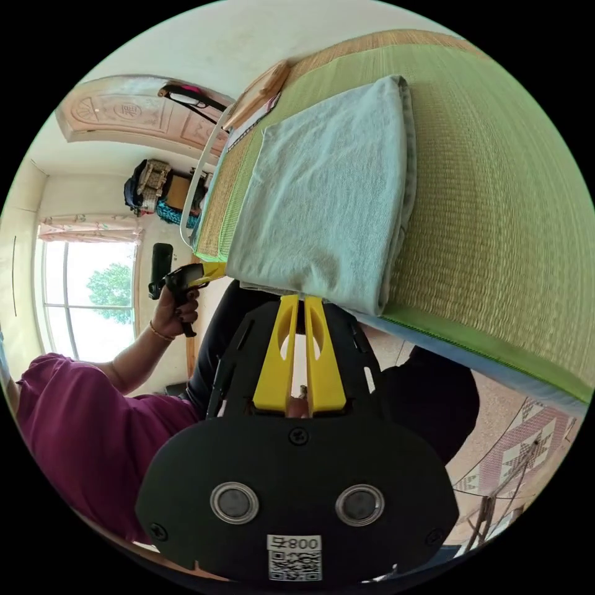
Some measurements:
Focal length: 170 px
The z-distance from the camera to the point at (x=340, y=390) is 2.5 inches.
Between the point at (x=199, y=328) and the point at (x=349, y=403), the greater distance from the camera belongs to the point at (x=199, y=328).
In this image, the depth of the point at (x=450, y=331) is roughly 4.8 inches.
